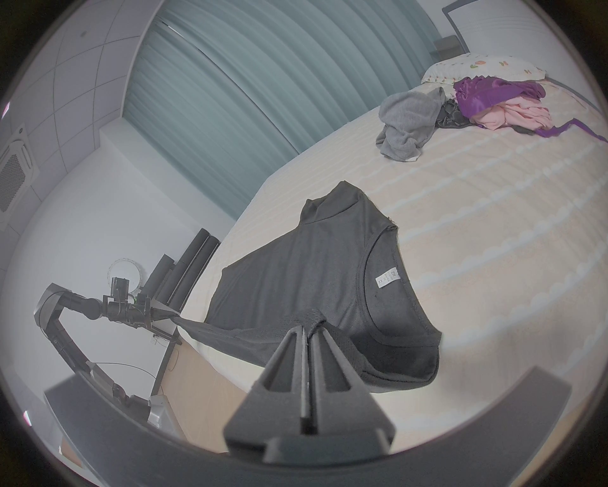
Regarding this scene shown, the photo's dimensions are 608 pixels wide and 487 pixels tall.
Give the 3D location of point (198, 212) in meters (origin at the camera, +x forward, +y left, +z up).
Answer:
(2.212, 1.594, 0.476)

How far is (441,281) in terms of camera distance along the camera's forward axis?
156 mm

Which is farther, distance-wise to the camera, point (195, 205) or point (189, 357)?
point (195, 205)

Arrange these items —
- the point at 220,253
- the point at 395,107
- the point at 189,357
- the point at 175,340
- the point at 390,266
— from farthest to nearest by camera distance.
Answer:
the point at 175,340 → the point at 189,357 → the point at 220,253 → the point at 395,107 → the point at 390,266

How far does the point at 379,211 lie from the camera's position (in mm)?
281

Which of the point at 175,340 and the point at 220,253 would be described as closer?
the point at 220,253

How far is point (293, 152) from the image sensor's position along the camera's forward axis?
1.570 metres

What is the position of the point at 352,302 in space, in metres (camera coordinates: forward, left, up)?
(0.214, -0.068, -0.081)

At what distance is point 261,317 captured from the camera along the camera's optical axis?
0.310m

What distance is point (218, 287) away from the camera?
1.884 ft

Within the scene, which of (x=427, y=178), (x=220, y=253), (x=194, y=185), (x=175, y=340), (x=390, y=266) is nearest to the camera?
(x=390, y=266)

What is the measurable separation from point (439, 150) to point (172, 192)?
9.265 feet

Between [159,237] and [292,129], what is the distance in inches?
85.01

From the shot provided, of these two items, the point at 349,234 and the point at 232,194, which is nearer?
the point at 349,234

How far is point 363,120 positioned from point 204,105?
164.5 centimetres

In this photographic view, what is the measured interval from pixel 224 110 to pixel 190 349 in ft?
8.399

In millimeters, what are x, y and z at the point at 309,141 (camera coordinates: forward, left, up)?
(1449, -58, 992)

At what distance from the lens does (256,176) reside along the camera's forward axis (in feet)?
6.240

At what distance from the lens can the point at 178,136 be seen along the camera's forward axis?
155.1 centimetres

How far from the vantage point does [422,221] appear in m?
0.217

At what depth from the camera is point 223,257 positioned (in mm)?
784

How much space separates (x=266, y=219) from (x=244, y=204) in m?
1.871

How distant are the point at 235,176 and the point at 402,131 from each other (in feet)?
6.863
